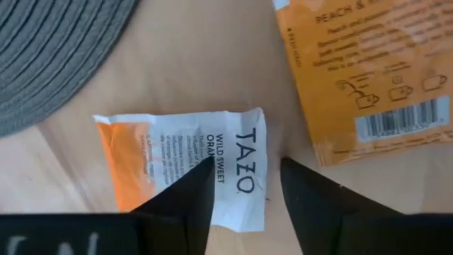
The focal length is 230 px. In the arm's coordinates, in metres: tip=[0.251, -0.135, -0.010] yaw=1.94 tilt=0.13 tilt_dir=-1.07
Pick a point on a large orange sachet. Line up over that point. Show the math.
Large orange sachet: pixel (368, 78)
Going straight down, the gripper lands at: (249, 168)
Error right in the image: about 0.043 m
Error up in the image: about 0.044 m
Image right, in the arm's axes = (cos(yaw), sin(yaw)) = (cos(1.94), sin(1.94)) = (-0.361, 0.933)
Image up, in the arm's axes = (-sin(yaw), cos(yaw)) = (-0.933, -0.361)
Move = error right * image right + error up * image up = 0.043 * (-0.361, 0.933) + 0.044 * (-0.933, -0.361) = (-0.057, 0.024) m
New position = tip + move = (0.251, -0.135) + (-0.057, 0.024) = (0.194, -0.111) m
Length of the move = sqrt((-0.057)^2 + 0.024^2) = 0.062 m
Lined up to begin with (within 0.02 m)? 0.062 >= 0.02, so no
